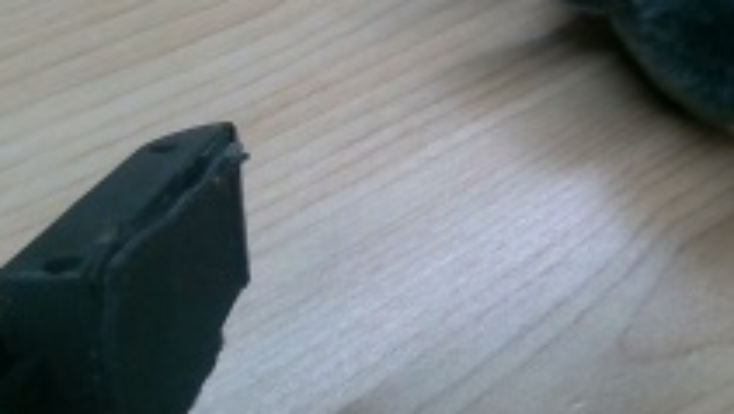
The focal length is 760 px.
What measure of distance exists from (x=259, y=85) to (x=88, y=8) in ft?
0.170

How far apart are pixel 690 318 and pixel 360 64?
85 millimetres

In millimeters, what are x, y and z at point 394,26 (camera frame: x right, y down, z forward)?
(7, -41, 169)

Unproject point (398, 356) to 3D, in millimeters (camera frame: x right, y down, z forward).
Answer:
(6, 24, 127)

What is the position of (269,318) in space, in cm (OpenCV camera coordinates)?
(-1.6, 1.8, 13.4)

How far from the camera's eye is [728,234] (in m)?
0.130

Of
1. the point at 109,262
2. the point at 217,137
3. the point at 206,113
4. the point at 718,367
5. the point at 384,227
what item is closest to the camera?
the point at 109,262

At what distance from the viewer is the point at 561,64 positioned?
157 mm

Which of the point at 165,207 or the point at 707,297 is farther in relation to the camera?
the point at 707,297

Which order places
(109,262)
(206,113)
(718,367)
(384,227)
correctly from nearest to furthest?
(109,262) → (718,367) → (384,227) → (206,113)

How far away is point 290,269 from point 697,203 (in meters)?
0.075

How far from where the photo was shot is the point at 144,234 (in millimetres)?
74

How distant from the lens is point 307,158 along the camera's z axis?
15.1 cm

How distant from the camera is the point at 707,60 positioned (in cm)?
12.1

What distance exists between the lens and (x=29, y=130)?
16.4cm

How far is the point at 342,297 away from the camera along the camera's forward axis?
0.134m

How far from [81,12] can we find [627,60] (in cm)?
12.7

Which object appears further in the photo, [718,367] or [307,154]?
[307,154]

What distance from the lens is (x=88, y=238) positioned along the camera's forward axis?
72 mm

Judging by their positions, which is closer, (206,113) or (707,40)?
(707,40)

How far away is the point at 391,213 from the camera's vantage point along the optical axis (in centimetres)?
14.2

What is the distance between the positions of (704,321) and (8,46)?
15.9 cm
